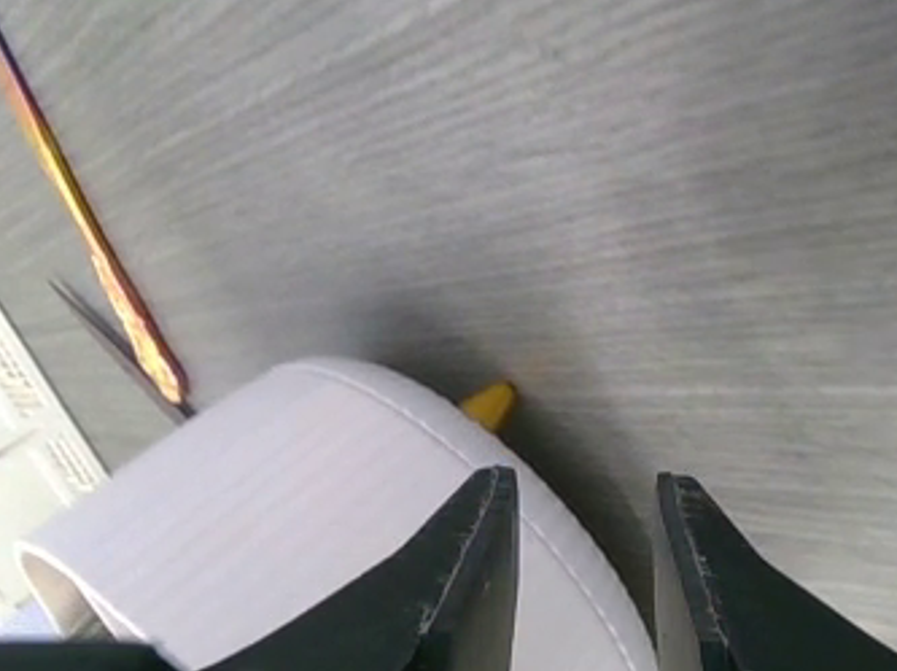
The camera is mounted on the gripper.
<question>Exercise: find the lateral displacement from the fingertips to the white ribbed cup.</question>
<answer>2.4 in to the left</answer>
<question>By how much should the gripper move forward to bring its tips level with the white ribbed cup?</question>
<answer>1.5 in</answer>
